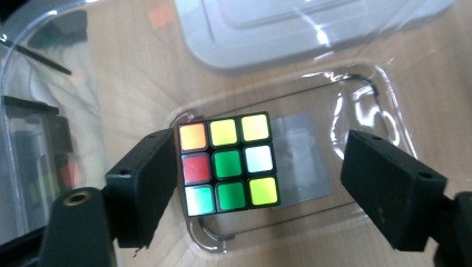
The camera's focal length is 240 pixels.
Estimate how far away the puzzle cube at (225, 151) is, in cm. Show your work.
Physical size ≈ 5.5 cm
Opposite edges: (222, 118), (233, 211)
Size in the image = √((233 - 222)² + (211 - 118)²) = 94 px
Distance from the camera = focal length × physical size / size in the image = 240 × 5.5 / 94 = 14.0 cm
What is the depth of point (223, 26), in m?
0.217
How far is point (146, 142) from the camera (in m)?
0.089
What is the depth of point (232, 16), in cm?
21.8
